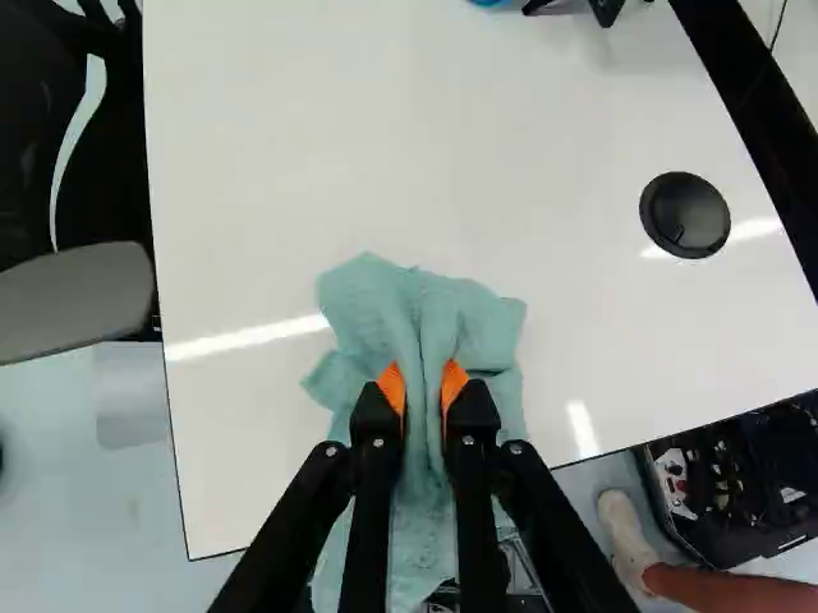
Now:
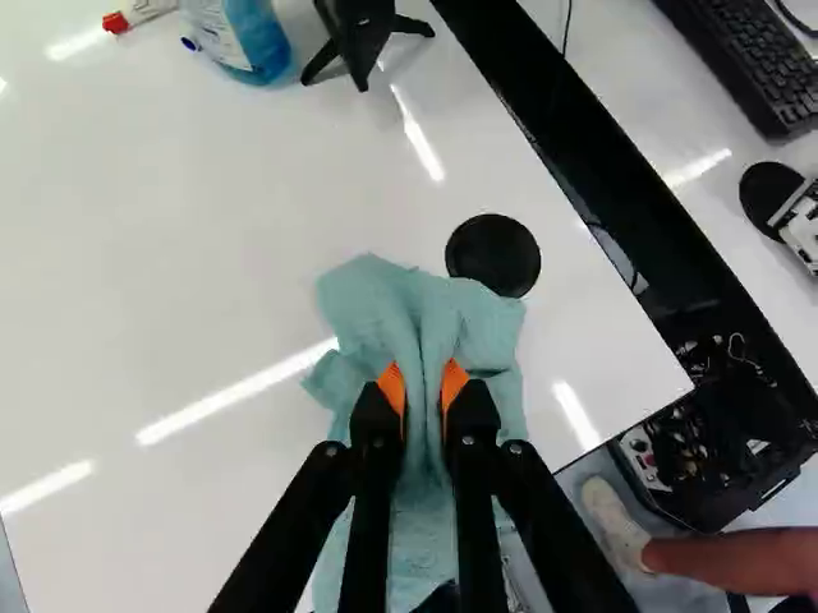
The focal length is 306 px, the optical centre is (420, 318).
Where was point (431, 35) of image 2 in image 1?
[650, 1]
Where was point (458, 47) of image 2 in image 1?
[672, 13]
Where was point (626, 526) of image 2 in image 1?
[637, 543]
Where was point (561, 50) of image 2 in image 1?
[769, 45]
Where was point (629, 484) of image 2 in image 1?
[651, 504]
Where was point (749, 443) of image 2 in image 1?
[783, 491]
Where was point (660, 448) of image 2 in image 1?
[695, 476]
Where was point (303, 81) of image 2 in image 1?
[524, 11]
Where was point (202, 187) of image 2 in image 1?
[415, 86]
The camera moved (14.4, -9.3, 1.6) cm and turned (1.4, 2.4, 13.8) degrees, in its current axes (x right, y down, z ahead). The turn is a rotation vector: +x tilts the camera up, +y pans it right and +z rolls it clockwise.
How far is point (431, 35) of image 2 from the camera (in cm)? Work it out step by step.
In image 1: (650, 1)
Lens distortion: too large to triangulate
Estimated depth ≈ 33.2 cm
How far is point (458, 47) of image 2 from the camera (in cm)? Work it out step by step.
In image 1: (672, 13)
Lens distortion: too large to triangulate
Estimated depth ≈ 33.4 cm
